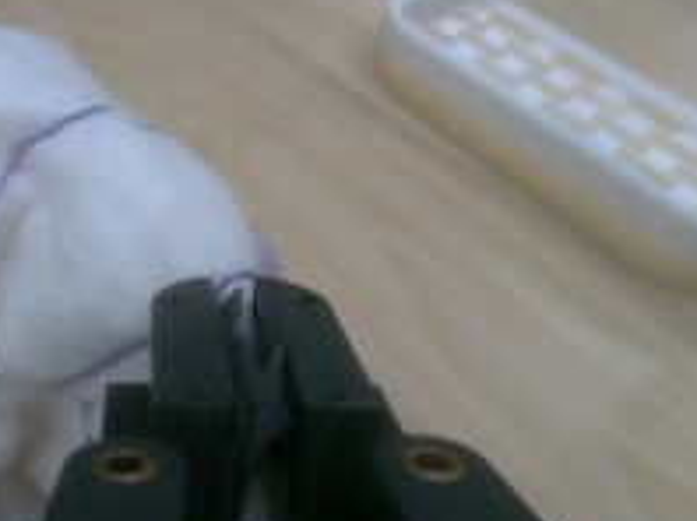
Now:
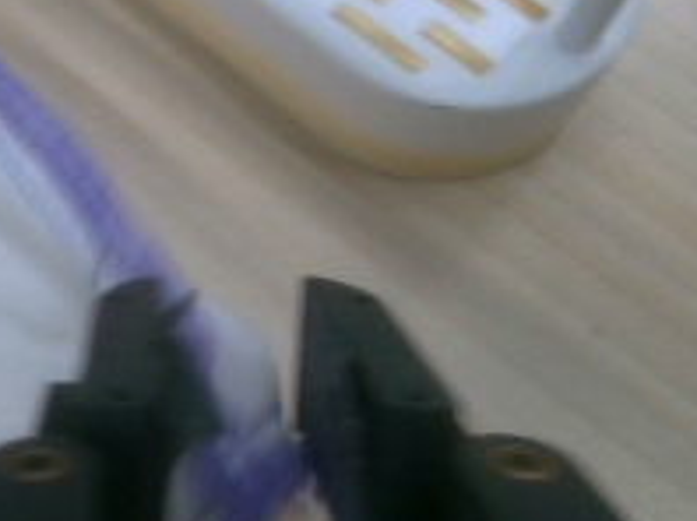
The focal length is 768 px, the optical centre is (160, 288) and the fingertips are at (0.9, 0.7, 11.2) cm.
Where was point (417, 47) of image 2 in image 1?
out of view
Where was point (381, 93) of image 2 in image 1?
[692, 226]
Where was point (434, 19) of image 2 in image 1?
out of view
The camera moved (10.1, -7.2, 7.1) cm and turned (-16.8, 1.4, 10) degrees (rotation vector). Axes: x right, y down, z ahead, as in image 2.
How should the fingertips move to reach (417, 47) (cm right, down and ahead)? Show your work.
Same point in image 1: out of view, so can't triangulate
Estimated depth ≈ 15.0 cm
Right of the camera = (x - centre x) * depth / focal length = (417 - 160) * 15.0 / 768 = 5.0 cm
Down from the camera = (y - centre y) * depth / focal length = (47 - 288) * 15.0 / 768 = -4.7 cm
From the fingertips = (right, down, depth) - fingertips = (5.0, -4.7, 15.0) - (0.9, 0.7, 11.2) = (4.1, -5.4, 3.8) cm
Between the fingers? no
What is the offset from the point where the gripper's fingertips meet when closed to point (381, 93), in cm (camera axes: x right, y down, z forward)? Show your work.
Same point in image 1: (692, 226)
Lens distortion: small
With the camera's turn undone = (692, 226) rotated by (16.8, -1.4, -10) degrees = (670, -109)
Disparity in x = 670 - 381 = 289 px
Pixels from centre = 670 - 160 = 510 px
Depth = (focal length * move right - pixels from centre * move ahead) / disparity = (768 * 10.1 - 510 * 7.1) / 289 = (7756.8 - 3621) / 289 = 4135.8 / 289 = 14.3 cm
Right of the camera = (x - centre x) * depth / focal length = (381 - 160) * 14.3 / 768 = 4.1 cm
Down from the camera = (y - centre y) * depth / focal length = (93 - 288) * 14.3 / 768 = -3.6 cm
From the fingertips = (right, down, depth) - fingertips = (4.1, -3.6, 14.3) - (0.9, 0.7, 11.2) = (3.2, -4.3, 3.1) cm
Between the fingers? no
